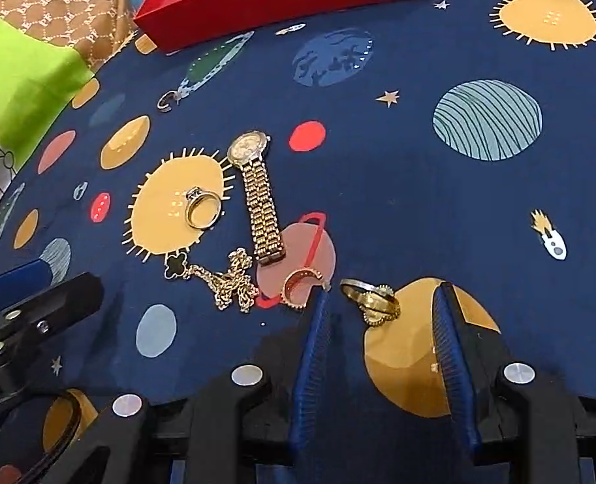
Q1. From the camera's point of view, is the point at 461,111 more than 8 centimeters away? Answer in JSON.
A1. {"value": true}

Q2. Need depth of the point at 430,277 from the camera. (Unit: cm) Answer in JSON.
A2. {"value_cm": 13.6}

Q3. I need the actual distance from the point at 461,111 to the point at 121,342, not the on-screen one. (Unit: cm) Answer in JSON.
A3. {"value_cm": 19.2}

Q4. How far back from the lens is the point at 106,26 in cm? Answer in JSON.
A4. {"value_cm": 39.3}

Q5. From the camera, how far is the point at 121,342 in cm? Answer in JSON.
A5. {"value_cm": 17.8}

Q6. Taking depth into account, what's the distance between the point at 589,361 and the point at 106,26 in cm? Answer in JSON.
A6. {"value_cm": 52.4}

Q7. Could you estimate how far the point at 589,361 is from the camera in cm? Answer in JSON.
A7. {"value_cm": 9.9}

